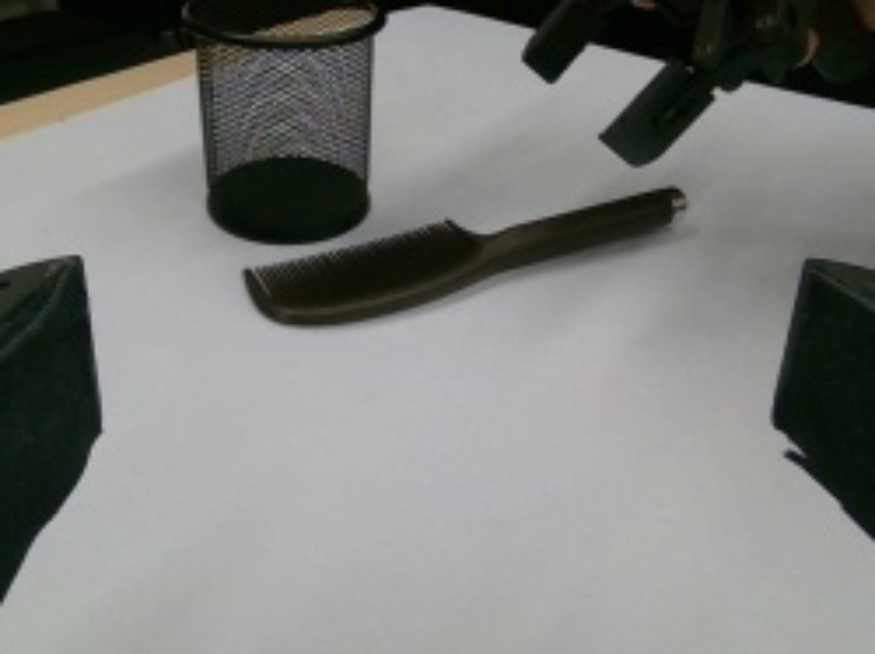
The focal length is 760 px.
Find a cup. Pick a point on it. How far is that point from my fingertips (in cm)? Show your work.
Where the fingertips would meet: pixel (455, 304), depth ≈ 11.2 cm
Cup: pixel (271, 204), depth ≈ 35.2 cm
Ahead = object depth - fingertip depth = 35.2 - 11.2 = 24.0 cm
Right of the fingertips ≈ -6.4 cm
Down from the fingertips ≈ -4.2 cm
Distance = √(ahead² + right² + down²) = √(24.0² + (-6.4)² + (-4.2)²) = 25.2 cm
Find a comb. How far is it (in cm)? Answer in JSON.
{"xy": [390, 274], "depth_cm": 33.6}
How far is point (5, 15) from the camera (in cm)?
158.3
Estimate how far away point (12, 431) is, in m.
0.075
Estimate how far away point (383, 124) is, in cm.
48.6
